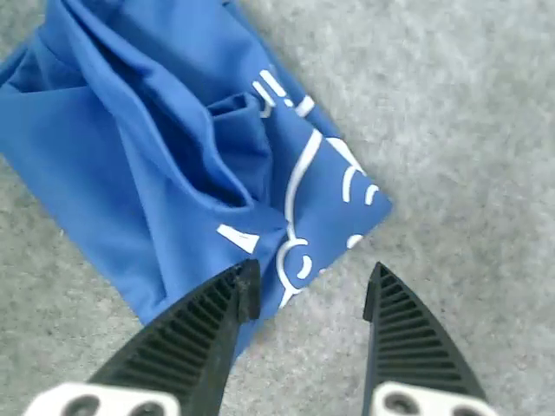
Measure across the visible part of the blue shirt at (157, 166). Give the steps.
Actual span ≈ 12.4 cm
Edge pixels: (71, 238), (280, 64)
Span in pixels = sqrt((280 - 71)^2 + (238 - 64)^2) = 272 px
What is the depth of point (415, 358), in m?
0.087
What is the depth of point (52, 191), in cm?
16.9
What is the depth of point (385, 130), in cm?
19.6
